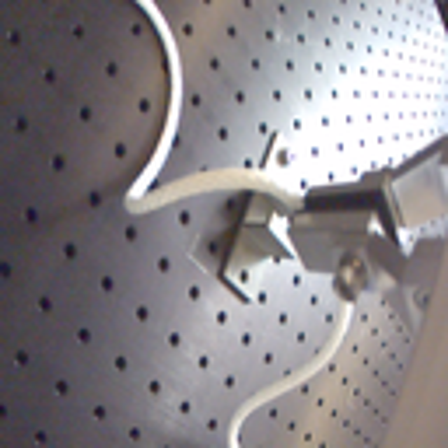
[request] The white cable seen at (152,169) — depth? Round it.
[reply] 20 cm
